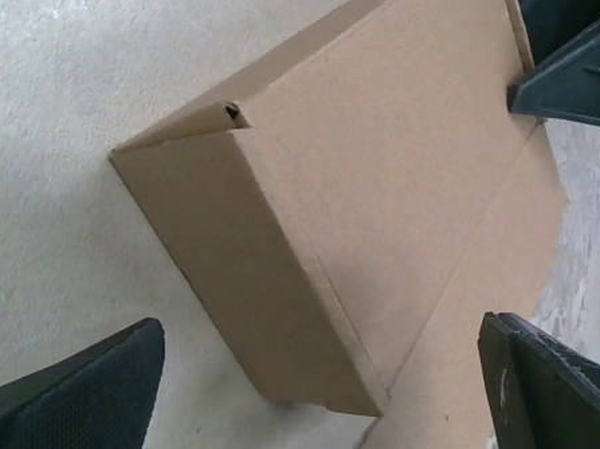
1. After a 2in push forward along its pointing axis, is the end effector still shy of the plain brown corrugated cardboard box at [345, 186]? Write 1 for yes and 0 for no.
0
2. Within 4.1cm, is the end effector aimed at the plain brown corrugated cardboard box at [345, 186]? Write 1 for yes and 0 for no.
1
